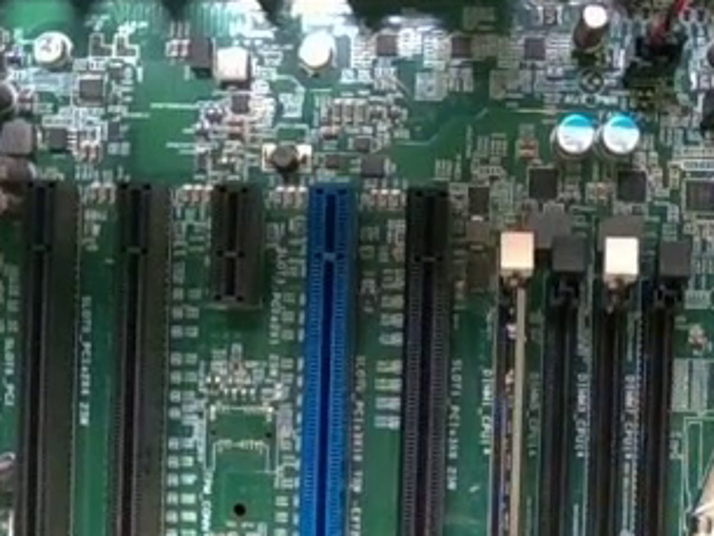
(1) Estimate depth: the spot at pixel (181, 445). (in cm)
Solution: The depth is 20.4 cm.
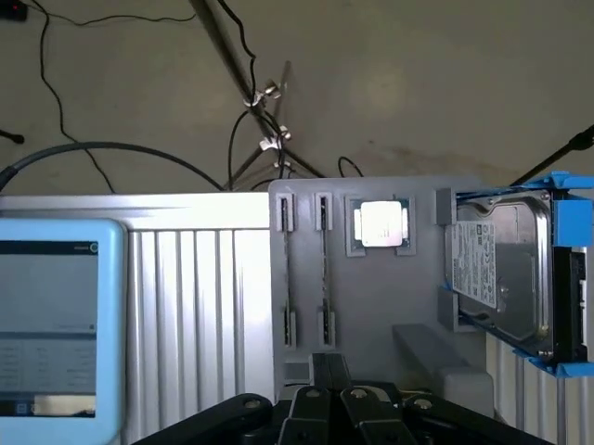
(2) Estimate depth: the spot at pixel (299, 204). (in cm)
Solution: The depth is 35.4 cm.
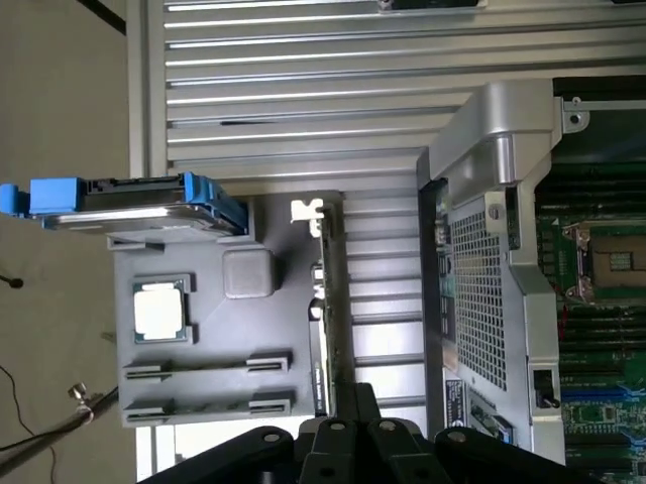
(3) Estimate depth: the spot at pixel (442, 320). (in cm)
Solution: The depth is 35.4 cm.
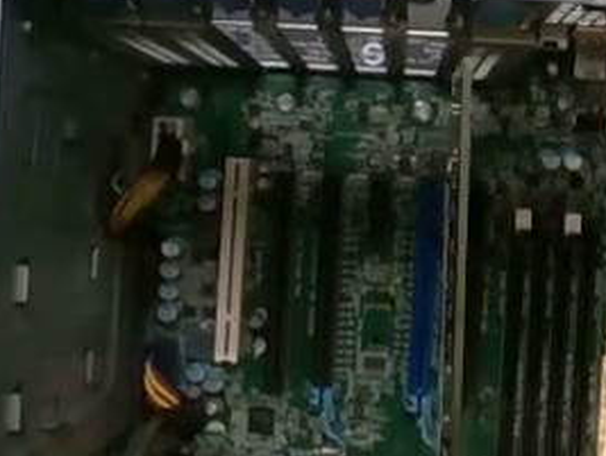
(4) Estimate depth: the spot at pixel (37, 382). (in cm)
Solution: The depth is 29.5 cm.
